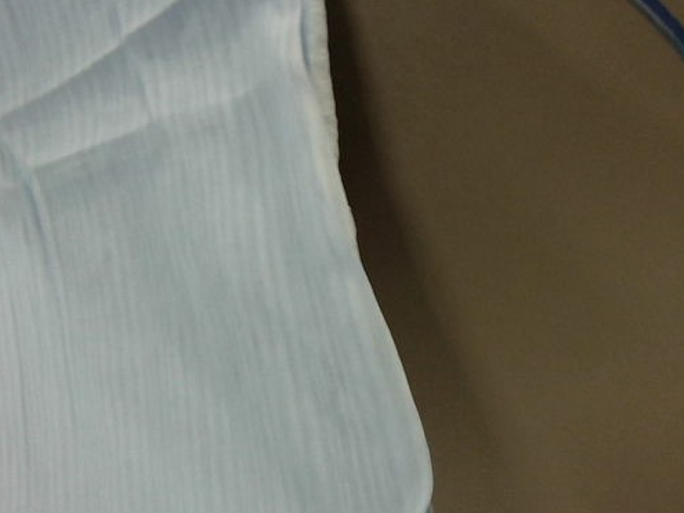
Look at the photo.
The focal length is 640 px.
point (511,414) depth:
24.7 cm
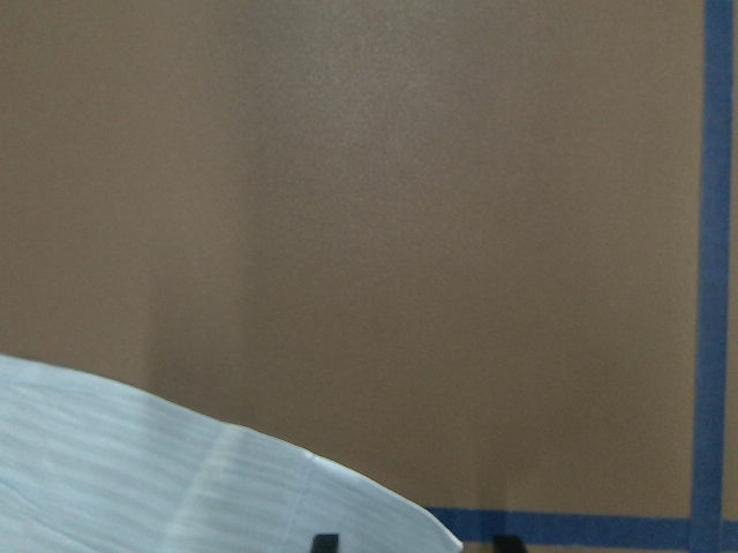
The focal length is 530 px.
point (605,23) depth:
17.5 cm
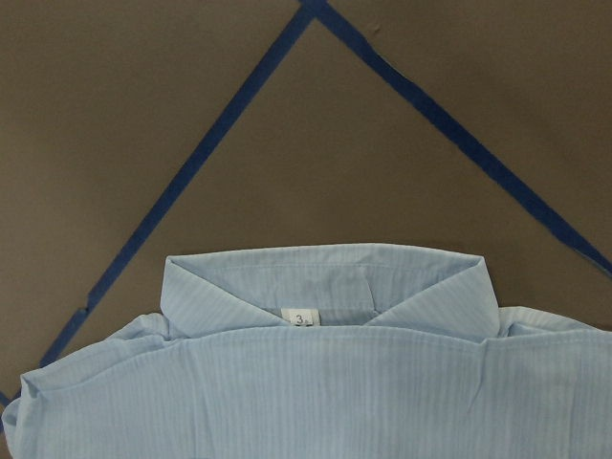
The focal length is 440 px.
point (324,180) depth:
27.0 cm
